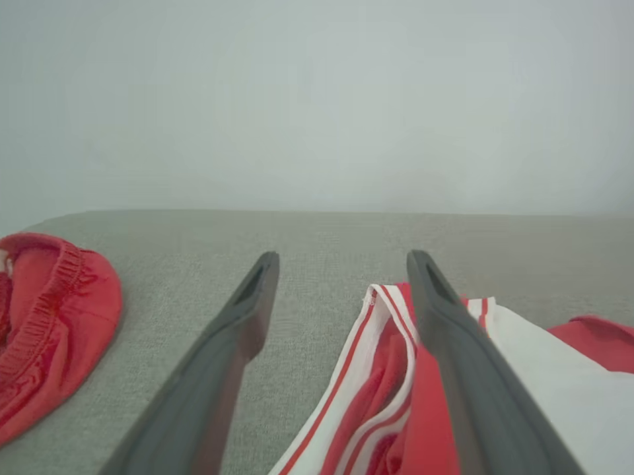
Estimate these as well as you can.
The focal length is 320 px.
Is pixel (179, 384) more in the foreground than pixel (476, 243)?
Yes
Is pixel (337, 259) more in the foreground than pixel (298, 406)?
No
Is pixel (192, 233) more in the foreground than pixel (196, 263)?
No
Guess how far pixel (623, 105) is from the lens. No need to be exact.
0.47m
Let me check the distance from pixel (337, 259) to pixel (179, 384). No need to be exact.
0.25m
